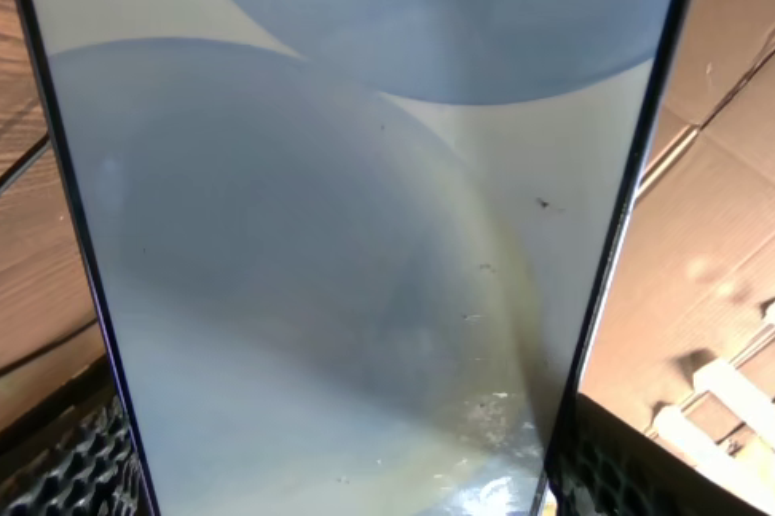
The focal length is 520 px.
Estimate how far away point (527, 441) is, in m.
0.09
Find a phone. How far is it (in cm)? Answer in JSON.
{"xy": [350, 112], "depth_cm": 6.7}
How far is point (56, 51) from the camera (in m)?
0.06
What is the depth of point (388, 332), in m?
0.08
